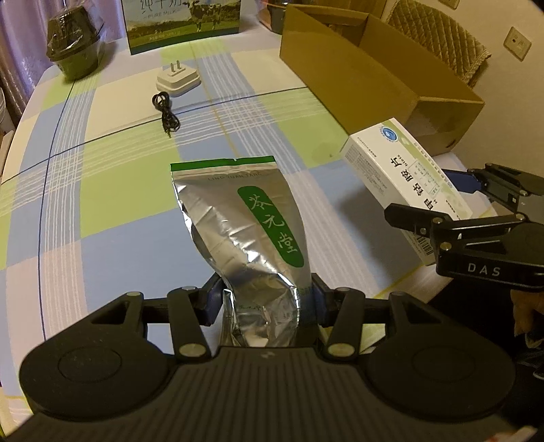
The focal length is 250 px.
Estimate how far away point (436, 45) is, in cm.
56.9
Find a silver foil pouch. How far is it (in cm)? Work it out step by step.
Pixel: (245, 221)
Opposite edges: (208, 263), (303, 225)
Span in the image = √((303 - 208)² + (263 - 225)²) = 102 px
Real span ≈ 5.7 cm
Distance from the camera = focal length × real span / span in the image = 250 × 5.7 / 102 = 14.0 cm
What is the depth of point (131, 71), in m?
0.403
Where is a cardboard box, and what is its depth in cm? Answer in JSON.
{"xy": [370, 71], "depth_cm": 25.6}
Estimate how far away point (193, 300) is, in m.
0.099
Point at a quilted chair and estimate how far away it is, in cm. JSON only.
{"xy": [438, 37], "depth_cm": 54.5}
